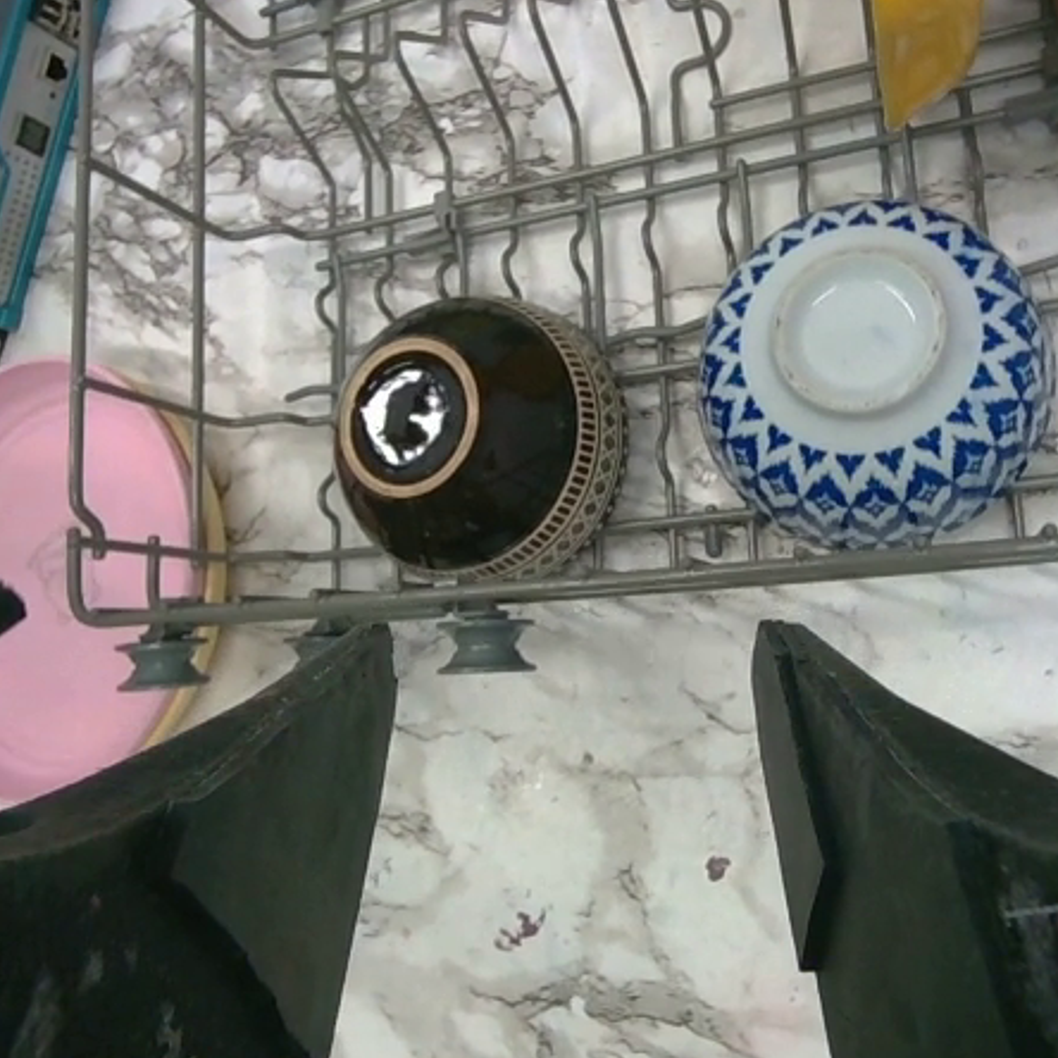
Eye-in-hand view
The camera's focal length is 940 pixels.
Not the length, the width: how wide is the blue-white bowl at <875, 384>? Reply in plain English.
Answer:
The width across the blue-white bowl at <875, 384> works out to 4.1 inches.
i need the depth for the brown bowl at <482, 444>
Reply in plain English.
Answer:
The brown bowl at <482, 444> lies at roughly 11.7 inches from the camera.
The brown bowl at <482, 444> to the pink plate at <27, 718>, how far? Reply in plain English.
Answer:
The segment joining the brown bowl at <482, 444> and the pink plate at <27, 718> has a length of 11.6 inches.
